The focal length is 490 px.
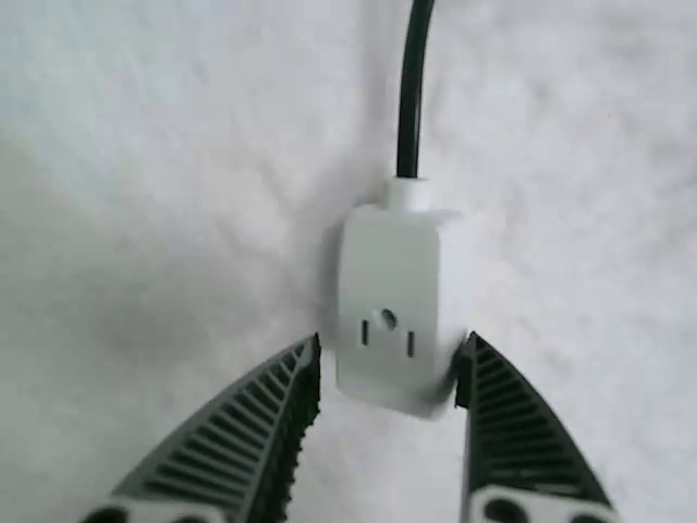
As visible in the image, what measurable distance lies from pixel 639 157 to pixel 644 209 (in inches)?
0.55

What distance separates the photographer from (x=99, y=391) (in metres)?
0.13

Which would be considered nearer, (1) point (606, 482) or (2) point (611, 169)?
(2) point (611, 169)

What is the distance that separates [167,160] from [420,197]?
0.05m

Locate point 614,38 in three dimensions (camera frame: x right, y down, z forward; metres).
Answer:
(0.054, -0.042, 0.097)

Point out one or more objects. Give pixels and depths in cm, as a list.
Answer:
- white outlet socket (394, 306): 11.0 cm

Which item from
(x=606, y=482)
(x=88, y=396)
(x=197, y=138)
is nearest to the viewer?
(x=197, y=138)

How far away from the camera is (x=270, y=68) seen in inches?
3.74

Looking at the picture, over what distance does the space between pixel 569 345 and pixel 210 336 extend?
96 mm

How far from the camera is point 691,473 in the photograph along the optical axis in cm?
17.0

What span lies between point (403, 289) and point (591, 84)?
0.06m

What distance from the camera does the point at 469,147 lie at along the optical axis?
0.10m

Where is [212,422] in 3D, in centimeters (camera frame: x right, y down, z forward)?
(-2.4, 3.2, 9.5)

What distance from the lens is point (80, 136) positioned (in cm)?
9.9

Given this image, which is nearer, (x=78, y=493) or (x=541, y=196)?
(x=541, y=196)

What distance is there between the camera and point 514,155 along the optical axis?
0.351 feet

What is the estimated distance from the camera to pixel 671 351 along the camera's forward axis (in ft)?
0.46

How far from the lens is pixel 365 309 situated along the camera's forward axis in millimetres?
112
